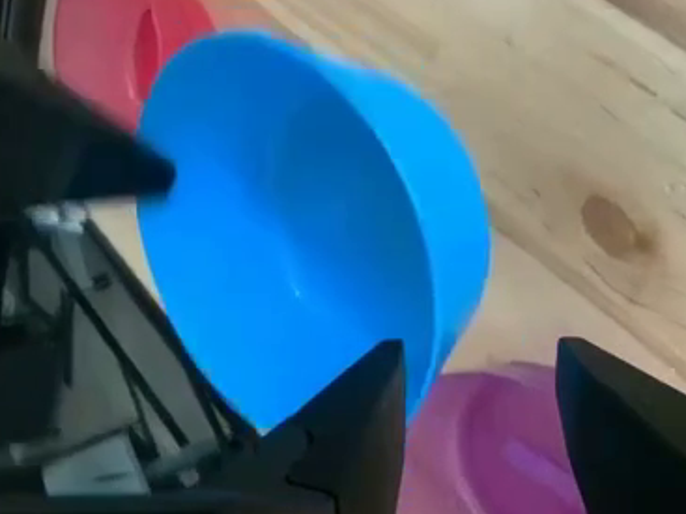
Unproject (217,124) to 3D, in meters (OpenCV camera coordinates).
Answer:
(-0.038, -0.041, 0.195)

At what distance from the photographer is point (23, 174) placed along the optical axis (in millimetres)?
172

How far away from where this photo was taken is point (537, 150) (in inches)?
9.44

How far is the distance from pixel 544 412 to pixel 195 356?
14.6 centimetres

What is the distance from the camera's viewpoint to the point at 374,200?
0.183 metres

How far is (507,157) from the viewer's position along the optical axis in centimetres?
25.0

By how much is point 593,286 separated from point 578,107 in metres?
0.071

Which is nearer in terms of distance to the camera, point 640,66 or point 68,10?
point 640,66

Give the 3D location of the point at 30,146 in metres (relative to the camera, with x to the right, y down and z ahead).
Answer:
(-0.079, -0.028, 0.169)

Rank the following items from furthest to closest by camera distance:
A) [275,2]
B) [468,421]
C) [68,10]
[68,10]
[275,2]
[468,421]

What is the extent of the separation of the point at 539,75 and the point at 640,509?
0.198 meters

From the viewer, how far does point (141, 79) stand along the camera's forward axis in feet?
1.247

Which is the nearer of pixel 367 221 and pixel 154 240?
pixel 367 221

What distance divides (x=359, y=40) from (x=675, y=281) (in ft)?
0.594

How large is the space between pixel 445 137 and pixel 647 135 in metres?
0.098

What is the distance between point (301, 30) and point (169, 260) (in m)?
0.161

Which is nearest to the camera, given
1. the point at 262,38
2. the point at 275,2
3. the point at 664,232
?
the point at 262,38

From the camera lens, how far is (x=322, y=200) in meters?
0.201

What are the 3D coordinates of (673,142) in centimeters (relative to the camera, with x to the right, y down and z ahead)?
(11.8, -4.1, 20.3)

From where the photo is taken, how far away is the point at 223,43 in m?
0.162

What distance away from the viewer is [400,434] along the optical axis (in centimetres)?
9.4

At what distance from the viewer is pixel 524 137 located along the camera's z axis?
0.243m

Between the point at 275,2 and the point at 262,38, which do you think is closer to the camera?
the point at 262,38
